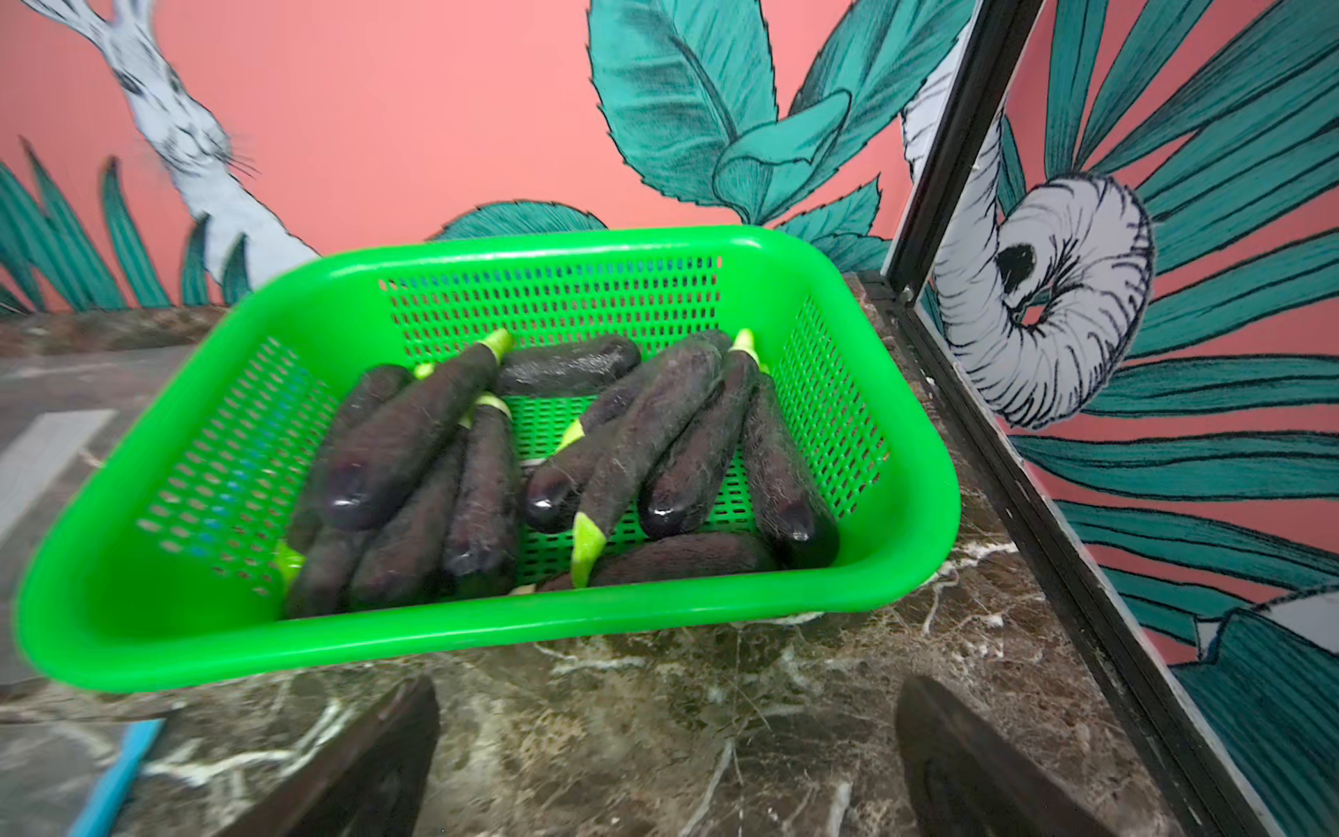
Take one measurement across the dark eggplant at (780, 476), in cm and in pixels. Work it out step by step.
Actual span ≈ 3.5 cm
Edge pixels: (750, 490), (806, 465)
Span in pixels = √((806 − 750)² + (490 − 465)²) = 61 px
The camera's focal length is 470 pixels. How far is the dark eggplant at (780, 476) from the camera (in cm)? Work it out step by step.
Distance = focal length × actual span / span in pixels = 470 × 3.5 / 61 = 27.0 cm
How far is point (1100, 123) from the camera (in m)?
0.329
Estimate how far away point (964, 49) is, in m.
0.393
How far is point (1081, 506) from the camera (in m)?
0.344
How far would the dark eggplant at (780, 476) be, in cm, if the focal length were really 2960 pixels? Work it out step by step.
Distance = focal length × actual span / span in pixels = 2960 × 3.5 / 61 = 169.8 cm
